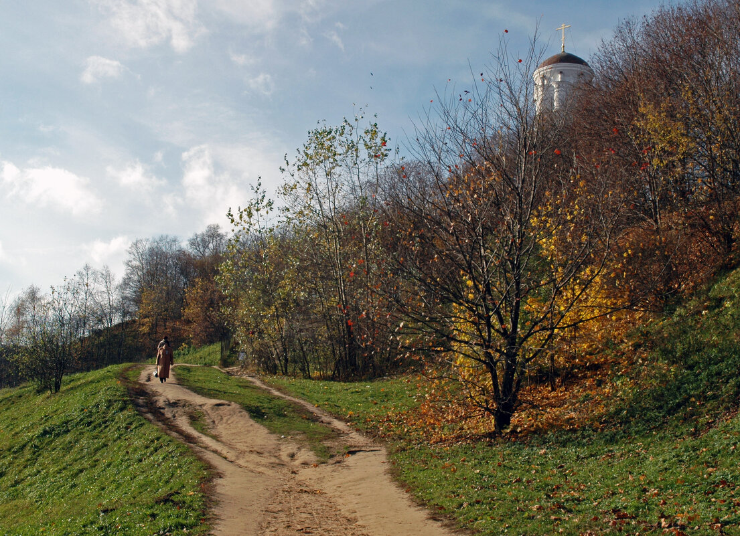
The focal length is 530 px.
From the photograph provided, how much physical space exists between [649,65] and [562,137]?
6.17m

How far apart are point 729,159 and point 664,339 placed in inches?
239

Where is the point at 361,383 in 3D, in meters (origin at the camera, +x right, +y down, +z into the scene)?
(-0.37, 4.95, 22.77)

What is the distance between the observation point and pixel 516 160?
13266mm

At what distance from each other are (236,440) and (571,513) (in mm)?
8865

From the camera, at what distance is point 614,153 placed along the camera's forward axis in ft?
59.6

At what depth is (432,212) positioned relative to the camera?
14.9m

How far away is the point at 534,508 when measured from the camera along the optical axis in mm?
7352

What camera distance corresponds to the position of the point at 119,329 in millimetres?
57188

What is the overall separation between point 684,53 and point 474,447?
16.7m

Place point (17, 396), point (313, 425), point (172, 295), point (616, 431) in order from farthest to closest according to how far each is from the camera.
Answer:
point (172, 295) > point (17, 396) > point (313, 425) > point (616, 431)

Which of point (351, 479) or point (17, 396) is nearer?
point (351, 479)

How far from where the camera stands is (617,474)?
8.11 m

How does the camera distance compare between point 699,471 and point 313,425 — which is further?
point 313,425

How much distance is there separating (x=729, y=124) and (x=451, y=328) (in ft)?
32.7

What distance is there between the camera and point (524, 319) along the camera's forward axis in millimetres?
14844

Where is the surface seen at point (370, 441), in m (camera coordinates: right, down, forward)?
(0.00, 4.34, 13.27)

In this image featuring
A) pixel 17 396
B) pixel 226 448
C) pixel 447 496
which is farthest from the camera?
pixel 17 396

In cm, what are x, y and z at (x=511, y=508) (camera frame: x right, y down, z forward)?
(201, 342, 758)

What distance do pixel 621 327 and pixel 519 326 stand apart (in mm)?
3364

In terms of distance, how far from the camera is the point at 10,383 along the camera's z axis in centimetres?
4638

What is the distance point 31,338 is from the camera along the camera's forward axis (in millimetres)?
23766

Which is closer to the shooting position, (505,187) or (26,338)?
(505,187)
